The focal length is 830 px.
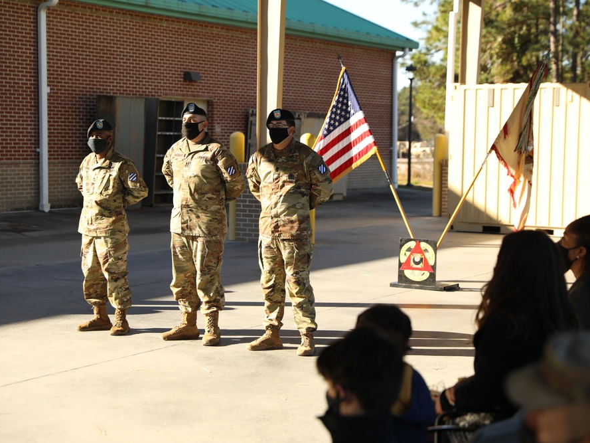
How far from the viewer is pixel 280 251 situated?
6.41m

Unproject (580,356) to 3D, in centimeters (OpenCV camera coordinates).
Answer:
(52, 25, 151)

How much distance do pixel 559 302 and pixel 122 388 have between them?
3.28 m

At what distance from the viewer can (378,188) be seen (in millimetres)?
26699

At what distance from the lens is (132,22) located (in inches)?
768

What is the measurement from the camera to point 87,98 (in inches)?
737

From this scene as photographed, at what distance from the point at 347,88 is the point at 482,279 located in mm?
3082

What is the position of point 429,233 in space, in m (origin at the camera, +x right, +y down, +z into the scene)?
(2.42, 0.22, 15.00)

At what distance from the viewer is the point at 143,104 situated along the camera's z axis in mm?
19097

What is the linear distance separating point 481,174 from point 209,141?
954cm

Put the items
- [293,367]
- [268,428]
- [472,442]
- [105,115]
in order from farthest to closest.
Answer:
[105,115] → [293,367] → [268,428] → [472,442]

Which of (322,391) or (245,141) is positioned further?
(245,141)

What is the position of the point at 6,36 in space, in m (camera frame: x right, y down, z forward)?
(-5.91, -3.79, 17.18)

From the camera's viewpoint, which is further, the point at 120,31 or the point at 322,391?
the point at 120,31

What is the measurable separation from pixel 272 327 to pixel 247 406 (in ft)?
4.83

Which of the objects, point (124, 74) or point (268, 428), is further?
point (124, 74)

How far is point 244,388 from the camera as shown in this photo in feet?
18.1

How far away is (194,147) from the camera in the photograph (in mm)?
6688

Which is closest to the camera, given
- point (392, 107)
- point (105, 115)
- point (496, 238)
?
point (496, 238)

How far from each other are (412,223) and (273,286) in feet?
35.0

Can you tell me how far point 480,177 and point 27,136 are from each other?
9469 mm

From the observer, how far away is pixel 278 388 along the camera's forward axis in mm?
5514

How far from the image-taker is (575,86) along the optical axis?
14208 mm
